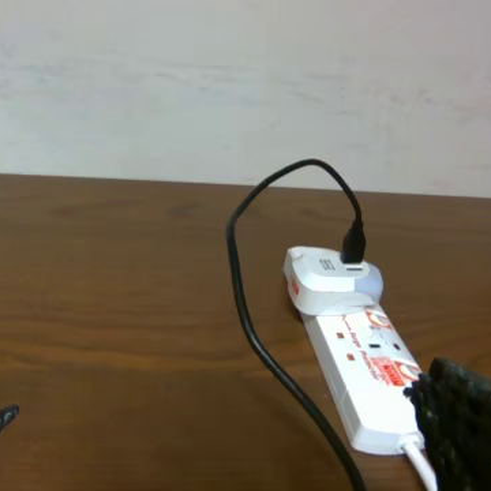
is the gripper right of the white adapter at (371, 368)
no
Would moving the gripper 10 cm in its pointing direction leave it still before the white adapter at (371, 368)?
yes
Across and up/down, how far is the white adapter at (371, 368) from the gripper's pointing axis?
right 12.6 cm and down 13.5 cm
